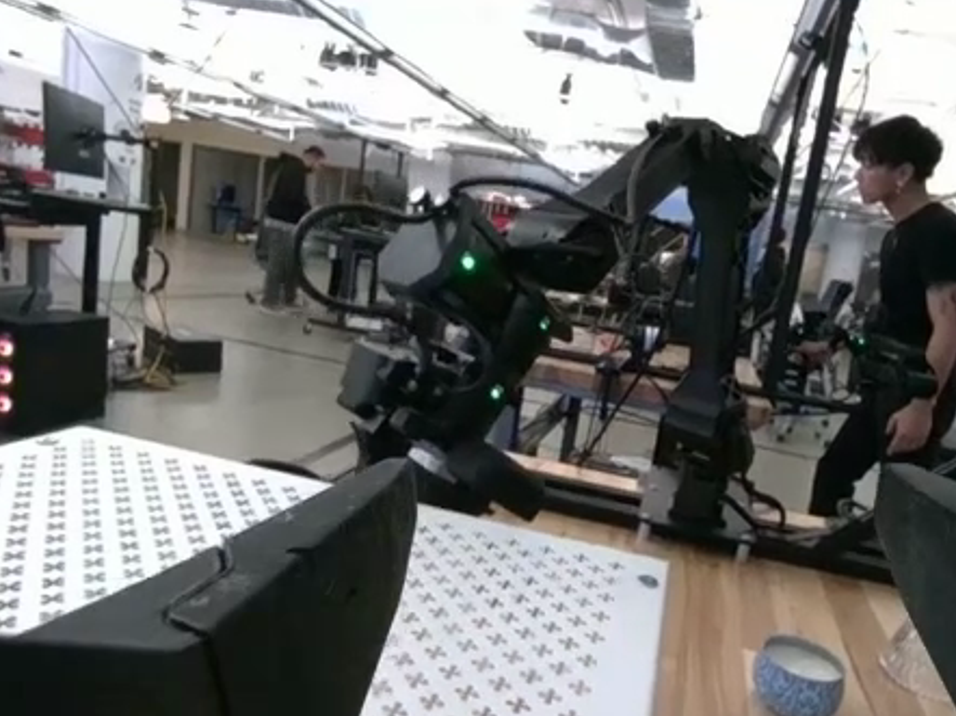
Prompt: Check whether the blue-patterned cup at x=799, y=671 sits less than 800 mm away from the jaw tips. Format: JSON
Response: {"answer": true}

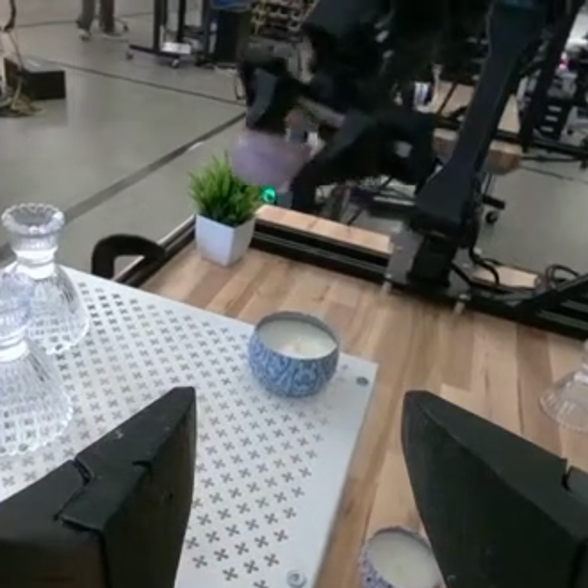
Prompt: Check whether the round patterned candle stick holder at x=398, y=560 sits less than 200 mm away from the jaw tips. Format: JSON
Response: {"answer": false}

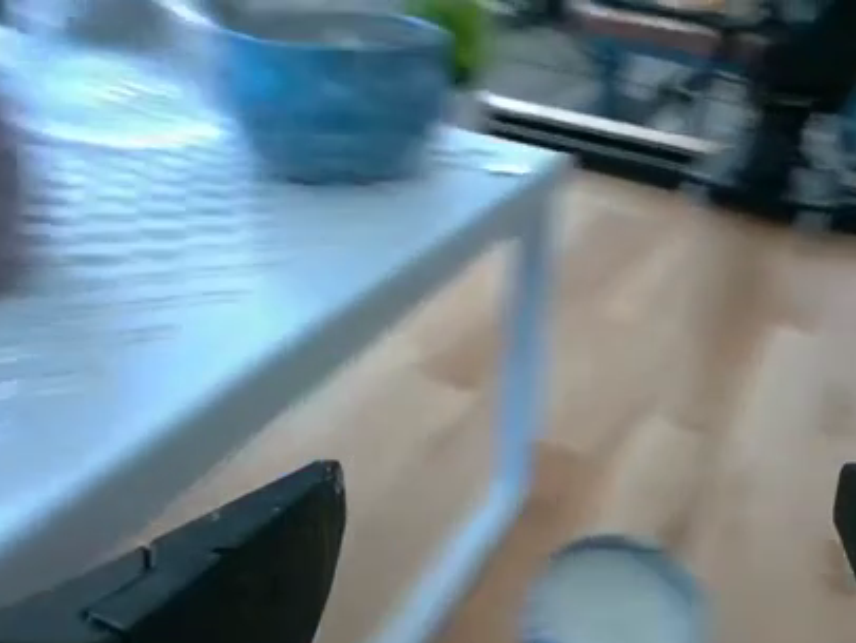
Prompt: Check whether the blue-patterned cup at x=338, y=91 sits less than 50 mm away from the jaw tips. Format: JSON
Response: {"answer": false}

